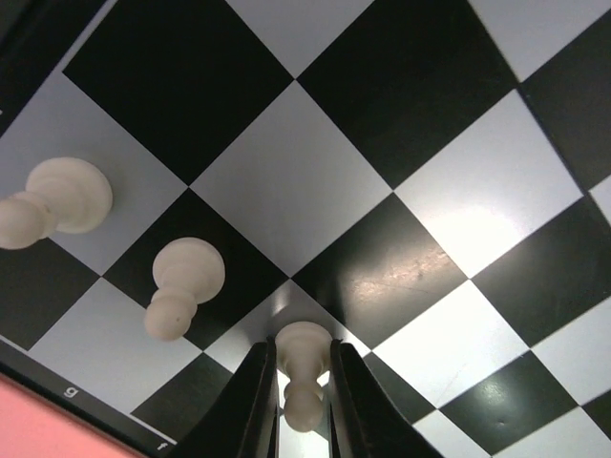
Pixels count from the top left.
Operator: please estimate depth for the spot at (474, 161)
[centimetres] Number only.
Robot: 8.1
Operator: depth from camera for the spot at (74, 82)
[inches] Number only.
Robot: 2.8
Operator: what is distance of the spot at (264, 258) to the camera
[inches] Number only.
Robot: 3.5
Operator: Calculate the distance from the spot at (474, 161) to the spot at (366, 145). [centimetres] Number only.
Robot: 2.4
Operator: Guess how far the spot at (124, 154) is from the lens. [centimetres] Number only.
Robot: 7.7
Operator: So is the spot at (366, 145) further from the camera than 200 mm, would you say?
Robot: No.
